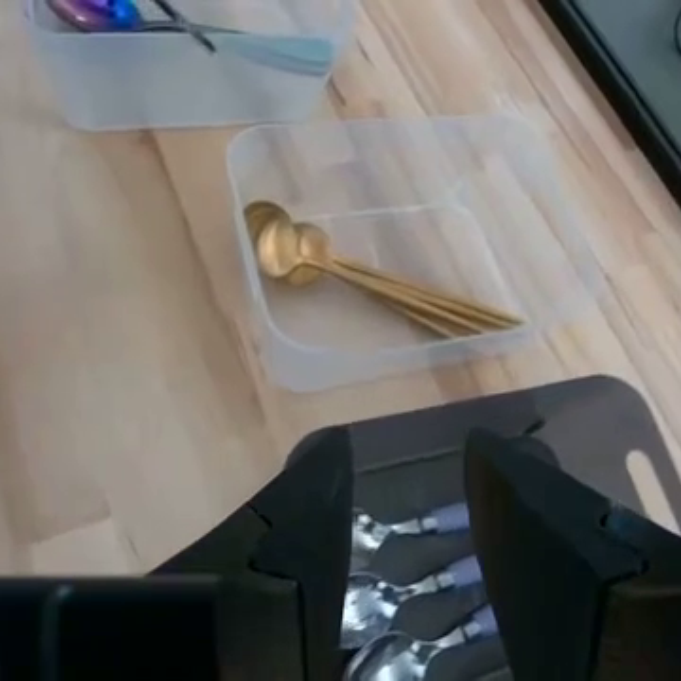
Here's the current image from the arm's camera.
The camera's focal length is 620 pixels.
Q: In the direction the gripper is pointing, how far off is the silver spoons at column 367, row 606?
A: 15.1 centimetres
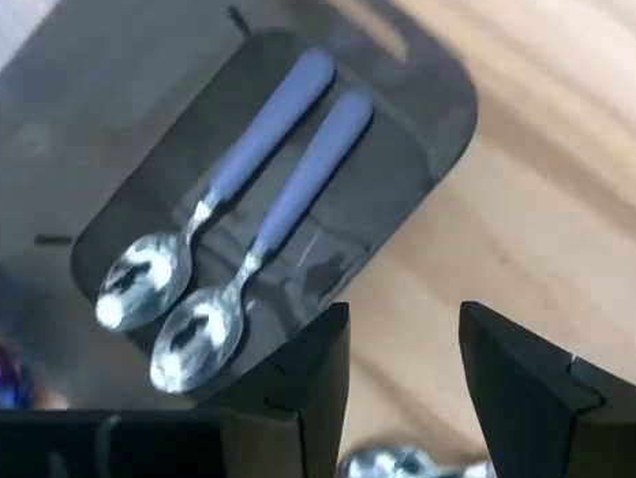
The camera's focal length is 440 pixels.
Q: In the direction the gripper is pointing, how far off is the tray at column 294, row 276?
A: 10.4 centimetres
